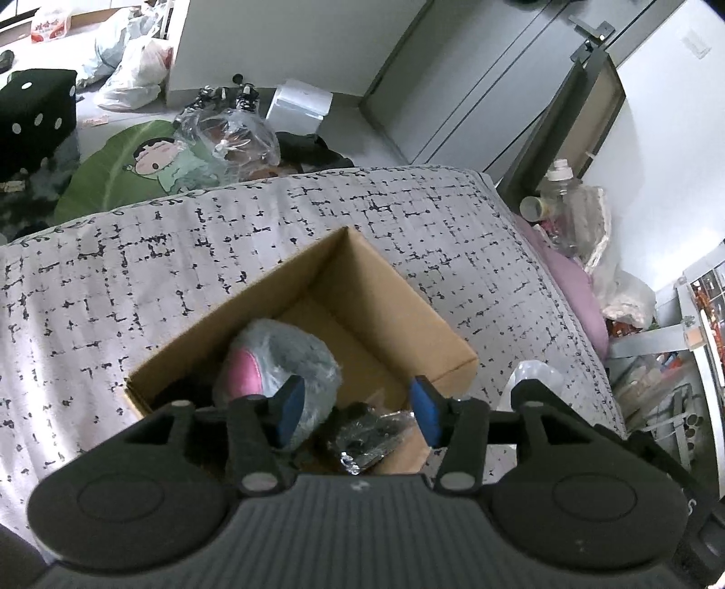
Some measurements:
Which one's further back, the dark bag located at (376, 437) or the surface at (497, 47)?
The surface at (497, 47) is further away.
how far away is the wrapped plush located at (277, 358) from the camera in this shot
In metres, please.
About 0.199 m from the camera.
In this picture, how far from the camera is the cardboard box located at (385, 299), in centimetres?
The depth is 26.5 cm.
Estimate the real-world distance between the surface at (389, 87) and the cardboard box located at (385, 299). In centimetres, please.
Close to 135.7 cm.
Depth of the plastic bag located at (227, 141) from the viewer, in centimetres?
The camera is 88.3 cm from the plastic bag located at (227, 141).
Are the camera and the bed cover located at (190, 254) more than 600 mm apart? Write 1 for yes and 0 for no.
0
